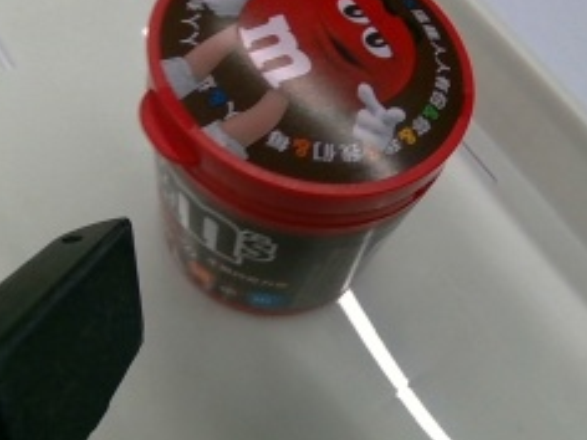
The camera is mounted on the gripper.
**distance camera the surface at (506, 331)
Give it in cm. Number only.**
16.9

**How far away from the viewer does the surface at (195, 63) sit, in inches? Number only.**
3.8

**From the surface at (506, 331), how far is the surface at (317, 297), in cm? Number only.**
6.7

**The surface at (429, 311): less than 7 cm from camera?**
No

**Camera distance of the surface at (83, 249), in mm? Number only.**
81

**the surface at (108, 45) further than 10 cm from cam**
Yes

